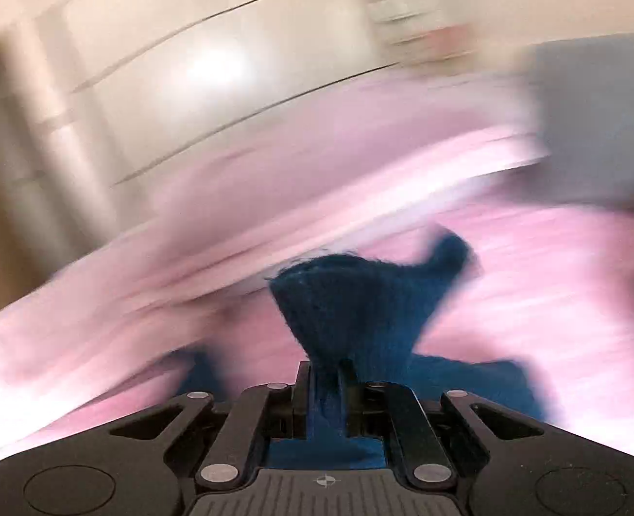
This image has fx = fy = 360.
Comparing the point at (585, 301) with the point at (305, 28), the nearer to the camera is the point at (585, 301).
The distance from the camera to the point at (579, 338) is 0.317 meters.
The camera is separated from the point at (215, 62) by 1.713 meters.
